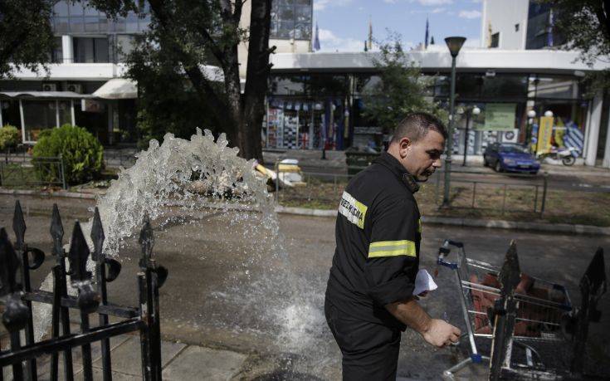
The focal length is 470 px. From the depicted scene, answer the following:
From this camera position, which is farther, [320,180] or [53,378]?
[320,180]

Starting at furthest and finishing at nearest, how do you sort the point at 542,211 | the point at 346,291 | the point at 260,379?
the point at 542,211 > the point at 260,379 > the point at 346,291

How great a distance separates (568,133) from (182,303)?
2692 cm

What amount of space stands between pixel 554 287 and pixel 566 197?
11.1 metres

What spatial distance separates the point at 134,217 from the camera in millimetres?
6121

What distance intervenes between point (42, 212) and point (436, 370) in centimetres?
995

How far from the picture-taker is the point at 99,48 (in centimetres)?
3369

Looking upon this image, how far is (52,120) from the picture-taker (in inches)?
1154

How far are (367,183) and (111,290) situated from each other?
4.76 m

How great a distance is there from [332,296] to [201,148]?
3.59 meters

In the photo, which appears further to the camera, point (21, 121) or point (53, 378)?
point (21, 121)

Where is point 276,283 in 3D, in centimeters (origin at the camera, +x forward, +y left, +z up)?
(639, 38, -126)

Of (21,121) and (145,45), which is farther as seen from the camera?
(21,121)

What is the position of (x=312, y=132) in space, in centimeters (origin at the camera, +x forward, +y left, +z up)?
(2889, -46, 356)

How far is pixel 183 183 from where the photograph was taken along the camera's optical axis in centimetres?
1215

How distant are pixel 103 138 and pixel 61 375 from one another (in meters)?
28.2

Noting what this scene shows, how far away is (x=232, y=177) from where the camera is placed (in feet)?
22.7

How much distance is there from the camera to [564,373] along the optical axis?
196 centimetres

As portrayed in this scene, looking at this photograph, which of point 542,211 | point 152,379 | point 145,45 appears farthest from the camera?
point 145,45

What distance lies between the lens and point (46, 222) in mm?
9938

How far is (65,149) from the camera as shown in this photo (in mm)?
13586

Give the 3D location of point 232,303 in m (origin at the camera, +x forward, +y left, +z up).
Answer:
(5.68, 0.87, -1.36)

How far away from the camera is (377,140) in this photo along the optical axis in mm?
27781
